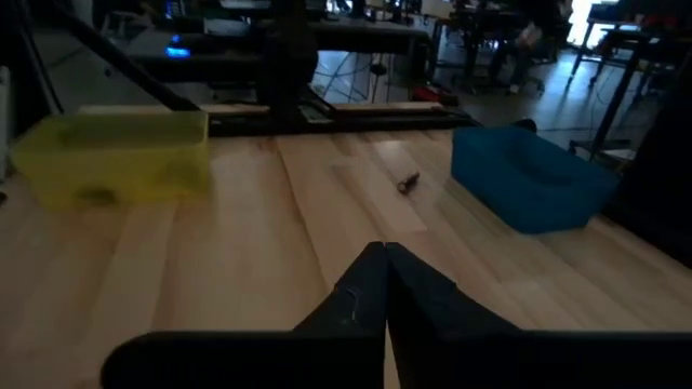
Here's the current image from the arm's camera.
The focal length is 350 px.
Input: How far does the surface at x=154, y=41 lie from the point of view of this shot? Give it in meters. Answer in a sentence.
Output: Seen from the camera, the surface at x=154, y=41 lies at a depth of 0.906 m.
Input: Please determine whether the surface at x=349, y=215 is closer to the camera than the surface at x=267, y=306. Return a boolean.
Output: false
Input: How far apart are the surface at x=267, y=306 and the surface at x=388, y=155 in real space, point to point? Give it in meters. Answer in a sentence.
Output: The estimated distance from the surface at x=388, y=155 to the surface at x=267, y=306 is 0.351 m.
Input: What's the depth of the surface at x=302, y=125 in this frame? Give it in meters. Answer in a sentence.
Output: Seen from the camera, the surface at x=302, y=125 lies at a depth of 0.615 m.
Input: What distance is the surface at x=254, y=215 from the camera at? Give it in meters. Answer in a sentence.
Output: The surface at x=254, y=215 has a depth from the camera of 0.396 m.
